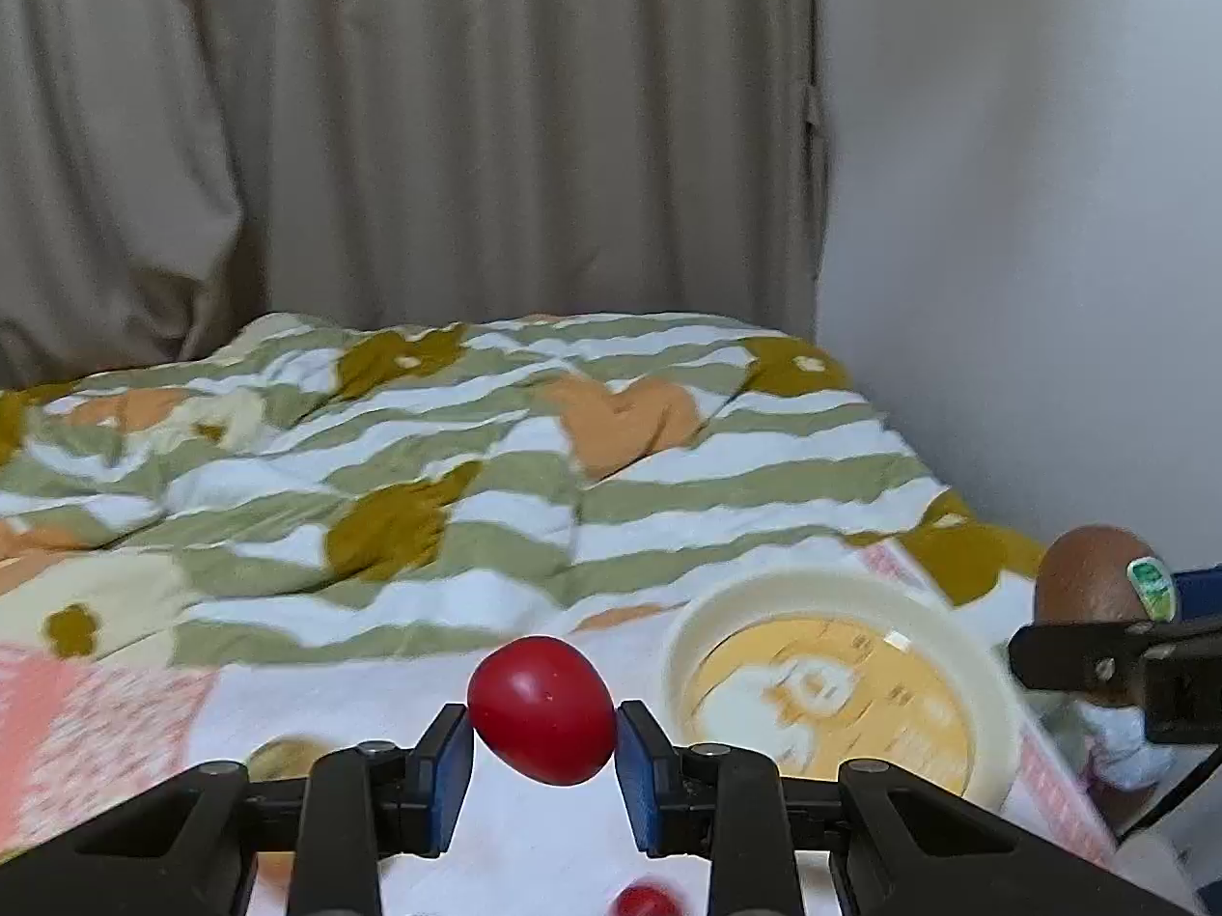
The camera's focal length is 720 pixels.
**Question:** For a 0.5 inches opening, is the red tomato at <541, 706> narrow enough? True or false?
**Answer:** false

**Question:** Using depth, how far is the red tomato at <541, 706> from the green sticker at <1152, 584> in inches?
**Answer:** 6.9 inches

